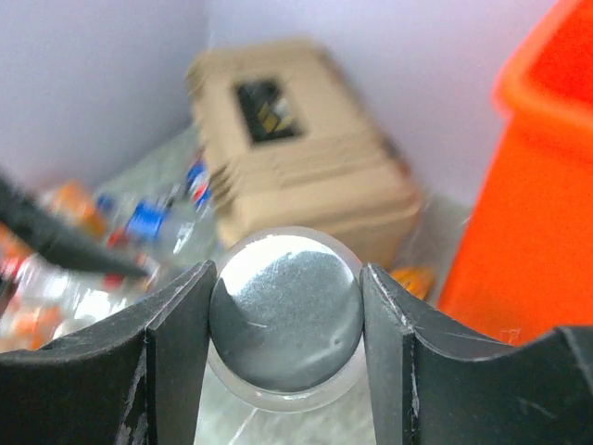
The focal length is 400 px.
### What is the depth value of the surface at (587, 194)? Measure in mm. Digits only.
315

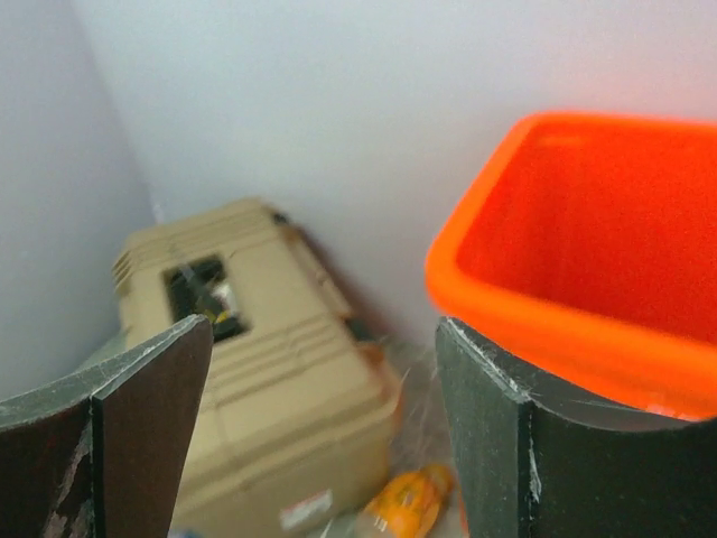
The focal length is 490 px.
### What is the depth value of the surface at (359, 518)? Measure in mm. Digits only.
509

